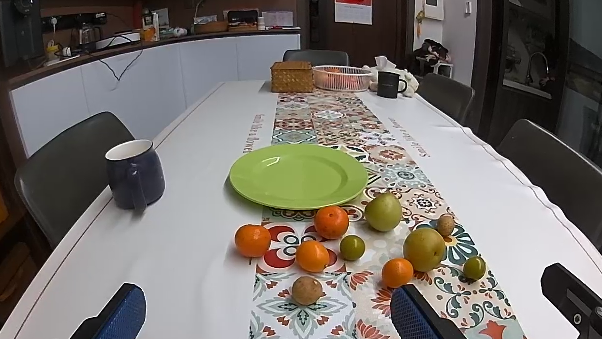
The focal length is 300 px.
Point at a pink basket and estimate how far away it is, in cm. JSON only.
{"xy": [329, 77], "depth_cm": 107.9}
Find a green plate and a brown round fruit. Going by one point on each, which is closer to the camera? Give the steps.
Green plate: at (283, 175), depth ~ 49.2 cm
Brown round fruit: at (307, 288), depth ~ 26.8 cm
Compare the depths: 26.8 < 49.2
Closer: brown round fruit
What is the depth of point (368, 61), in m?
2.36
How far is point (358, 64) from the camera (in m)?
2.38
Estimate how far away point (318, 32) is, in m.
2.25
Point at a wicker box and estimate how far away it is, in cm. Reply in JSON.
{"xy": [291, 74], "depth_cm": 104.0}
